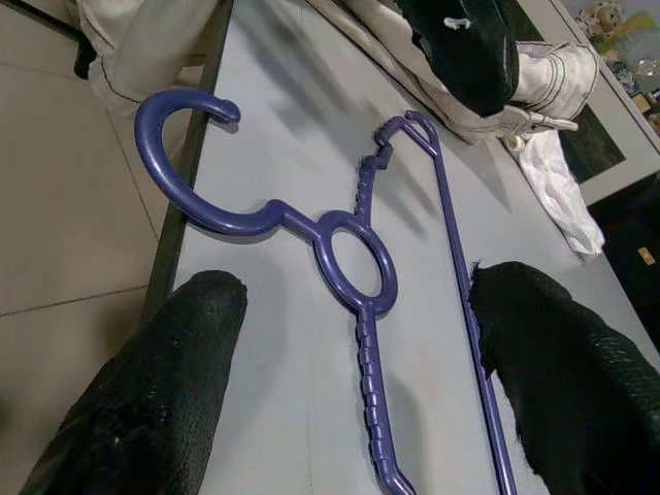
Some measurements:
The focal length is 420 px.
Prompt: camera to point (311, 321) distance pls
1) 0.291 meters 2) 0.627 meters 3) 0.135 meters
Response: 3)

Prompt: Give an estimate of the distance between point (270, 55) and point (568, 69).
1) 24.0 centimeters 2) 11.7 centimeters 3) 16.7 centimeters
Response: 1)

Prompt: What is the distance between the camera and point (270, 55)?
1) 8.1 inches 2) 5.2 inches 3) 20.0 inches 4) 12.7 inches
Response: 1)

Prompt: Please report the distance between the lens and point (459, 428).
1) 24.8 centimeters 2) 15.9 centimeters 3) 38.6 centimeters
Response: 2)

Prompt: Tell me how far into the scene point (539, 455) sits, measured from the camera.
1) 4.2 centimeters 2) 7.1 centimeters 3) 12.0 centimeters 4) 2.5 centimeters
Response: 2)

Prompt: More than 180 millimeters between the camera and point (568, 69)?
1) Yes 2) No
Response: 1)

